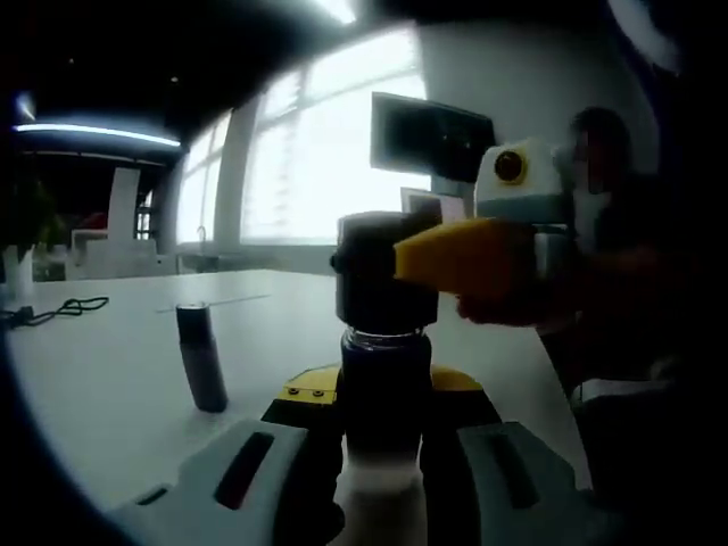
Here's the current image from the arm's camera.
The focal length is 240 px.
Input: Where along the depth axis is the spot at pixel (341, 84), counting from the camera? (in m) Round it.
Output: The camera is 1.5 m from the spot at pixel (341, 84).
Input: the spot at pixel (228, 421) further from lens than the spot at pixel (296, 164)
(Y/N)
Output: N.
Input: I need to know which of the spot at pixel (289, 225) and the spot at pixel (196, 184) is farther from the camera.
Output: the spot at pixel (196, 184)
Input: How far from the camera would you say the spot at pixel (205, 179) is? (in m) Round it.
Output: Roughly 2.5 m.
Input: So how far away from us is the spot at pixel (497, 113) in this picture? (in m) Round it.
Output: Its depth is about 1.0 m.
